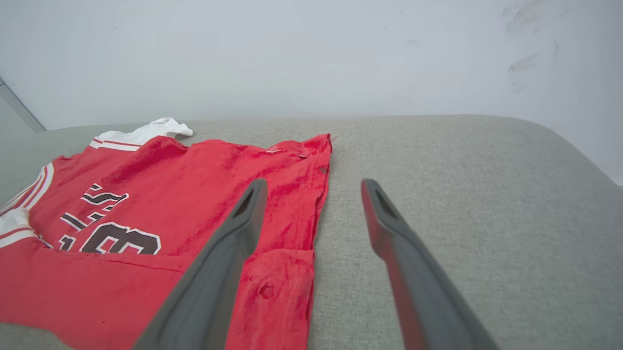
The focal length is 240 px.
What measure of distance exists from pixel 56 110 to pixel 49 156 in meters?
0.545

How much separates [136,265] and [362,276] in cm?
18.6

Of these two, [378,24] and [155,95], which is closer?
[378,24]

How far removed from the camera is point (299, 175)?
0.251 metres

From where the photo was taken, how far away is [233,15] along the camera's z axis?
0.474 m

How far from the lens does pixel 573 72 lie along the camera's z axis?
43.2cm

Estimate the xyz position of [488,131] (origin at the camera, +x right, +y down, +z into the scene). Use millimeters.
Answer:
(244, -55, 322)

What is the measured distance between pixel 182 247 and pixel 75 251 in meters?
0.111

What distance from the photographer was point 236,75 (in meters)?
0.554

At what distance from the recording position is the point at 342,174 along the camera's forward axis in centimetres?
26.6

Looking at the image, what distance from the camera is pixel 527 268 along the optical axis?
0.174 meters

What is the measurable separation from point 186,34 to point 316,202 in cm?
51.8

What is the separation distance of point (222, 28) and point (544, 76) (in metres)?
0.656

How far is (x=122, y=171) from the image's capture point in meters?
0.293

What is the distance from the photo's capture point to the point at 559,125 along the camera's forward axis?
0.499 m

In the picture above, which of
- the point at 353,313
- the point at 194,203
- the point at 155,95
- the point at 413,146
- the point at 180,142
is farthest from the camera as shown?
the point at 155,95

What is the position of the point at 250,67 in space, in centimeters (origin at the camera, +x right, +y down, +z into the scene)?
(-13.6, -23.7, 53.6)

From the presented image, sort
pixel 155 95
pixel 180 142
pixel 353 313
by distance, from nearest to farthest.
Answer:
1. pixel 353 313
2. pixel 180 142
3. pixel 155 95

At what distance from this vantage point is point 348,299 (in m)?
0.168

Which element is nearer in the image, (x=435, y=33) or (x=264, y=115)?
(x=435, y=33)

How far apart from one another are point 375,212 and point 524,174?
262 mm

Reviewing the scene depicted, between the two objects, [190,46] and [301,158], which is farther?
[190,46]

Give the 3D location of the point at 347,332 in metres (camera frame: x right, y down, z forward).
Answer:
(0.024, 0.105, 0.154)
